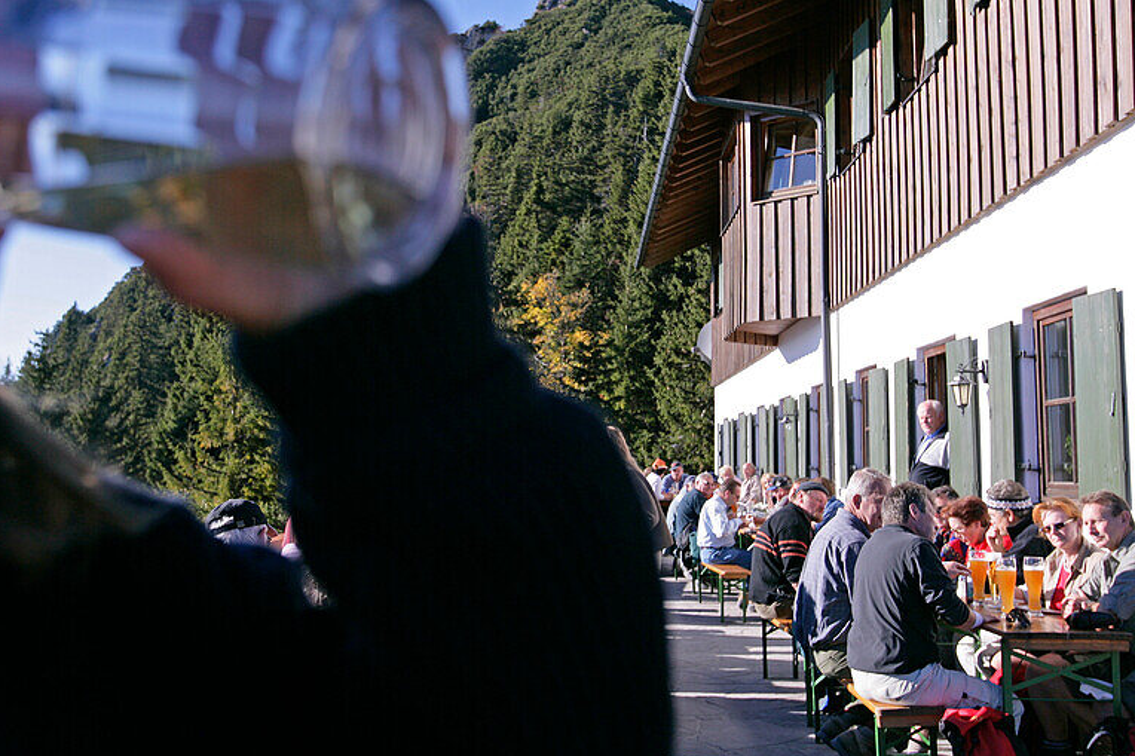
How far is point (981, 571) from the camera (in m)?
7.32
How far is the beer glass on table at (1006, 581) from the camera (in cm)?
641.0
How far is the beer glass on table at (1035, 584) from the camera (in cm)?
676.6
